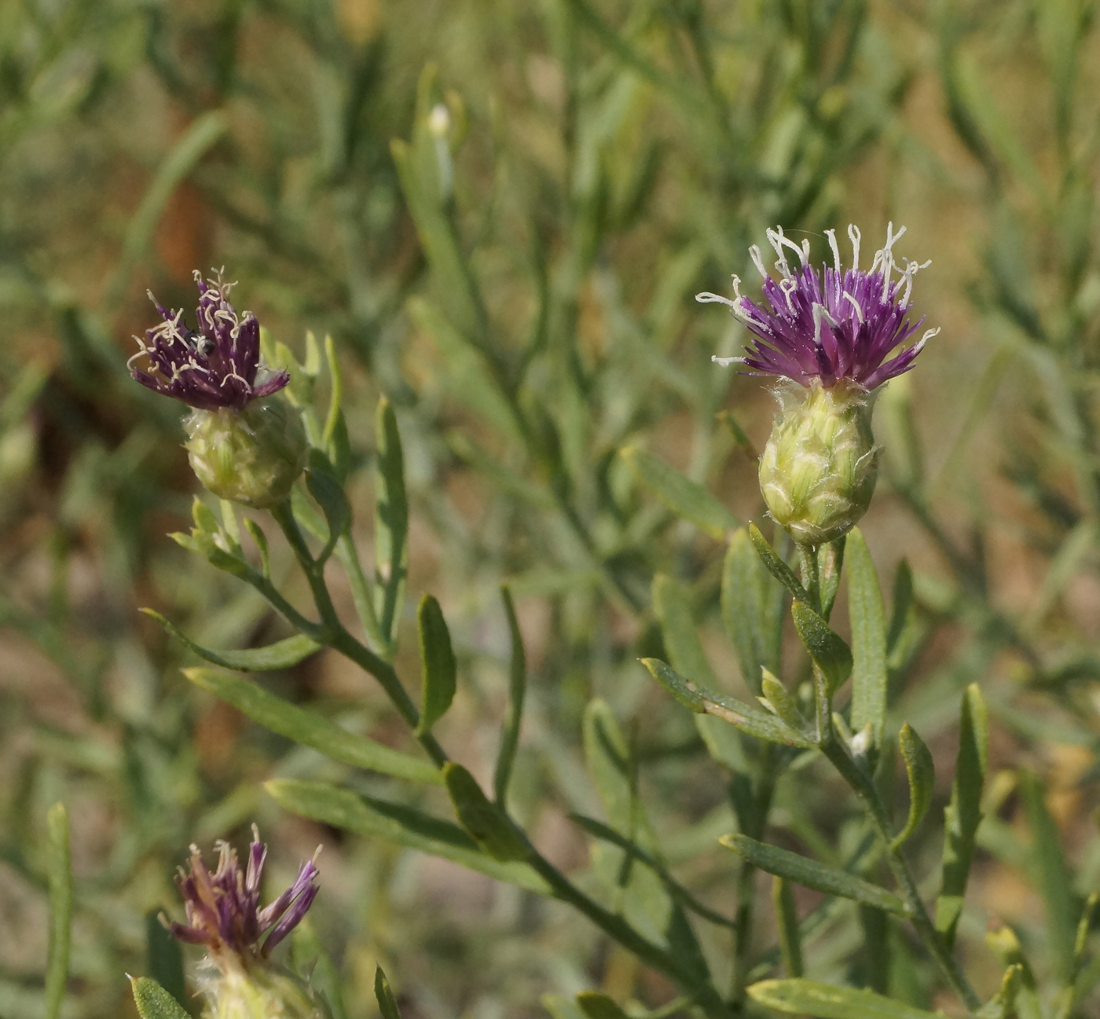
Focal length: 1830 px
What length does the thistle-like flower near [825, 375] have? -> approx. 2.6 cm
What length does the narrow green leaf near [396, 826] have? -> approx. 2.8 cm
For this image, determine the depth of the narrow green leaf near [396, 826]. -> approx. 17.1 cm
Looking at the picture, what's the actual width of the narrow green leaf near [396, 826]? -> approx. 0.3 cm
How far from the camera would you say the thistle-like flower near [825, 375] is? -> approx. 14.9 cm
